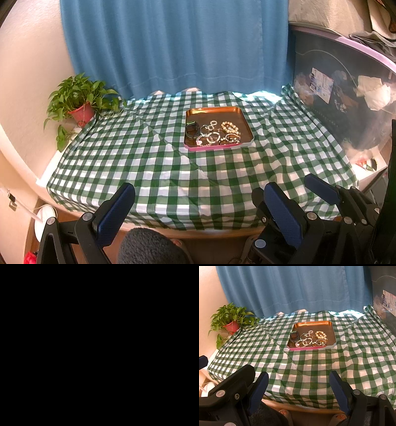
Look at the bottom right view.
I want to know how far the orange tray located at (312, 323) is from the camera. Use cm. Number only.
65.5

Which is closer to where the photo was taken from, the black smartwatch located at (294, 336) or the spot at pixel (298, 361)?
spot at pixel (298, 361)

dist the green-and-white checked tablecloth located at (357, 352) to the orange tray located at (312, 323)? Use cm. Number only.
35.9

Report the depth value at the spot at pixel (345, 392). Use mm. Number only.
74

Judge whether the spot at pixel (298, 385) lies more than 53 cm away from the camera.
no

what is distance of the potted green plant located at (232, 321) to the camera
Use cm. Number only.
70.5

